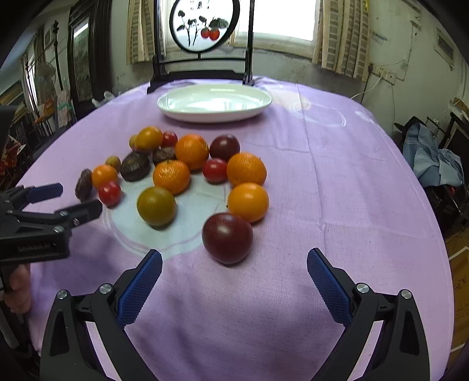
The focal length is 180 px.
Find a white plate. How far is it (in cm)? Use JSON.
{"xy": [196, 103], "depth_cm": 38.5}
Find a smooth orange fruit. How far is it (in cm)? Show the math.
Pixel: (248, 200)
Edge pixels: (230, 192), (267, 210)
Apparent span = sqrt((267 - 230)**2 + (210 - 192)**2) = 41 px
True span ~ 3.7 cm
Depth = focal length * true span / apparent span = 180 * 3.7 / 41 = 16.2 cm
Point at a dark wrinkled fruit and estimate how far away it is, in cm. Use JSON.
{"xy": [135, 166], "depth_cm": 20.4}
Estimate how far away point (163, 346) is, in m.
0.095
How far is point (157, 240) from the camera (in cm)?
15.9
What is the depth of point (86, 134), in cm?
31.4
